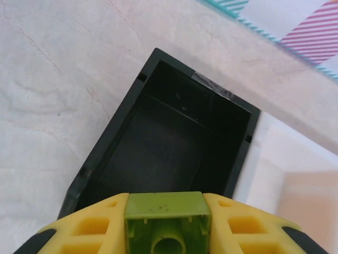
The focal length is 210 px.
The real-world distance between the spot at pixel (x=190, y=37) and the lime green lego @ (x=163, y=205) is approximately 277 millimetres.
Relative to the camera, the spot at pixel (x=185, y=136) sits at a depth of 258 millimetres.
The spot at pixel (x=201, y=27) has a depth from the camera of 309 millimetres.
